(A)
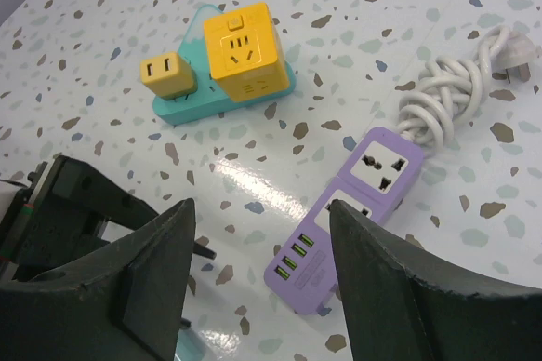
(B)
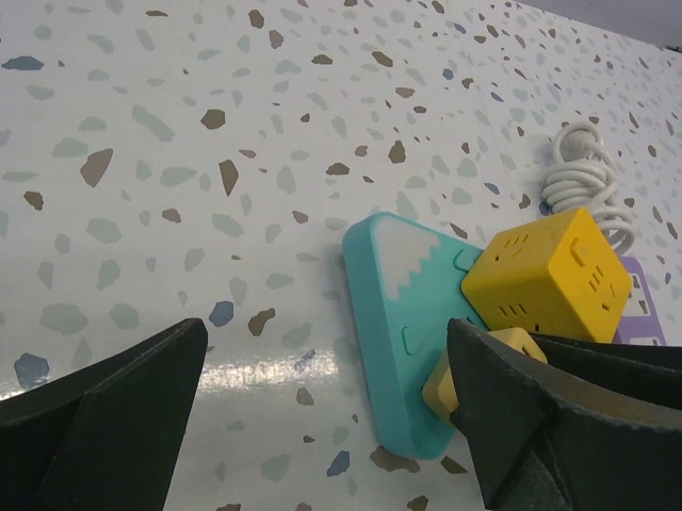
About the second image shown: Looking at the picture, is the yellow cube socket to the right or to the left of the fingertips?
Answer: Right.
